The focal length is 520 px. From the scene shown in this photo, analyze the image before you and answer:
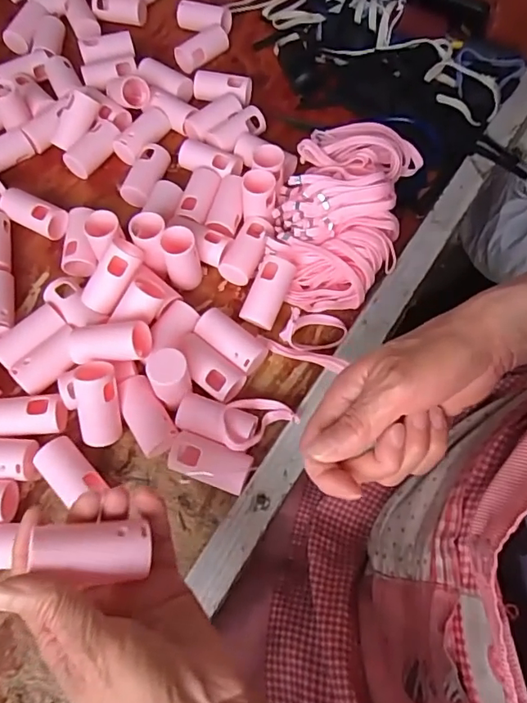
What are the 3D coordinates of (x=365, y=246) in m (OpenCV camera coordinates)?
(0.091, -0.094, 0.462)

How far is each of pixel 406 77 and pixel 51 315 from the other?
46.5 cm

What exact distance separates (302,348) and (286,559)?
0.198 metres

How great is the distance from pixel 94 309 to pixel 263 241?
163 mm

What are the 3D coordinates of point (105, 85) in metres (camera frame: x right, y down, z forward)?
(-0.181, -0.304, 0.580)

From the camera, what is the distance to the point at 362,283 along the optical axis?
0.461 meters

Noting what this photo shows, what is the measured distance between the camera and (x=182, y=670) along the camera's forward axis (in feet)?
0.807

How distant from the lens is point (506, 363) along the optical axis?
30.3 centimetres

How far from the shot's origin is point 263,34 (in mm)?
634

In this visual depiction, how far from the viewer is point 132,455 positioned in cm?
43.1

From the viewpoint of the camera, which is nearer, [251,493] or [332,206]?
[251,493]

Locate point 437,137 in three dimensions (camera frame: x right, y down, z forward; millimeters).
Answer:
(183, -225, 539)

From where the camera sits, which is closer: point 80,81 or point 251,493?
point 251,493

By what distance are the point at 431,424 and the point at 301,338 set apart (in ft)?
0.624

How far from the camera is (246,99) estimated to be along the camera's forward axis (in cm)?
56.8

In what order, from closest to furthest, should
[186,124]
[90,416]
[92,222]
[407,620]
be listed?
1. [407,620]
2. [90,416]
3. [92,222]
4. [186,124]

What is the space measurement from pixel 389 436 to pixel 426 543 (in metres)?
0.106

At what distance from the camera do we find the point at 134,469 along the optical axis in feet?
1.404

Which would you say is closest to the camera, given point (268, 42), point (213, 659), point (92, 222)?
point (213, 659)

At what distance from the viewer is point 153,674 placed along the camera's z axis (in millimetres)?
238

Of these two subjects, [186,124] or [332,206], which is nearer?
[332,206]

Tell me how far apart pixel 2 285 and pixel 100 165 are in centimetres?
17.1

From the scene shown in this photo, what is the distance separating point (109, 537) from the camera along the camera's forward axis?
0.282m
